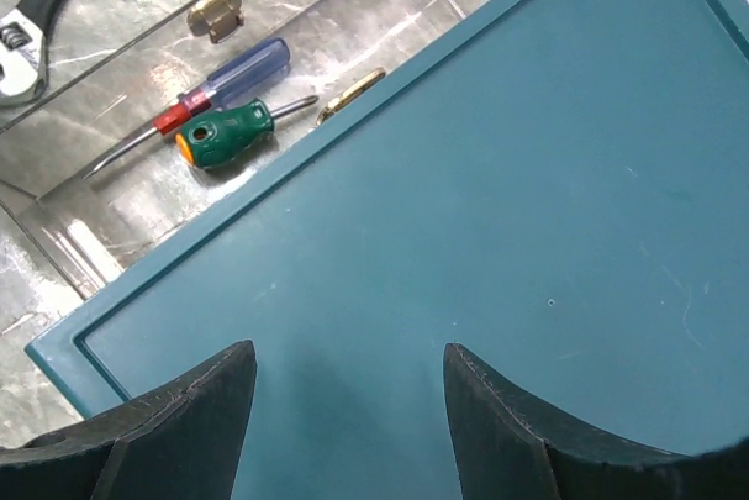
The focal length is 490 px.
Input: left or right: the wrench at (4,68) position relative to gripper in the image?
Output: left
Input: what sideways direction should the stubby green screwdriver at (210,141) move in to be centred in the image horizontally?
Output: right
